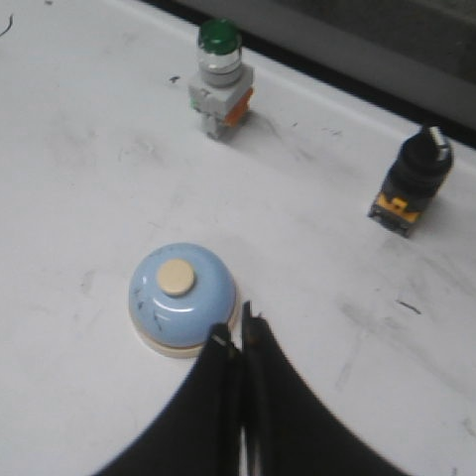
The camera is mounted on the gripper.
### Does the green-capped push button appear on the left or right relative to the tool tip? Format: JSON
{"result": "left"}

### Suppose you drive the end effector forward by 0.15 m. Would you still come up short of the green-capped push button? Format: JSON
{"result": true}

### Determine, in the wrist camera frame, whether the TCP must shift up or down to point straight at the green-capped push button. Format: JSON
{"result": "up"}

